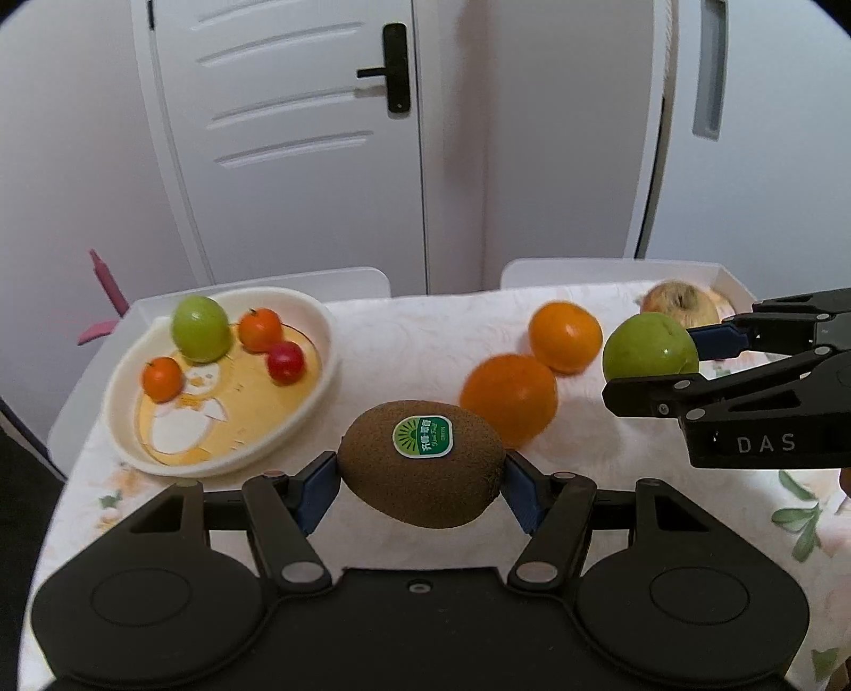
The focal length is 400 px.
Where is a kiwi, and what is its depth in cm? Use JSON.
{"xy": [447, 490], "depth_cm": 12.6}
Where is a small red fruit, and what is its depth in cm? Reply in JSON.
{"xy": [285, 361], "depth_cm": 27.7}
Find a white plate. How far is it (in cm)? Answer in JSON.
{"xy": [302, 313], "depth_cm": 32.6}
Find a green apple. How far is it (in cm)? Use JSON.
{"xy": [648, 346], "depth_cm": 16.3}
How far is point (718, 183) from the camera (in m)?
0.36
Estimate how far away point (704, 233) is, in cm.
40.9
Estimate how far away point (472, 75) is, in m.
0.88
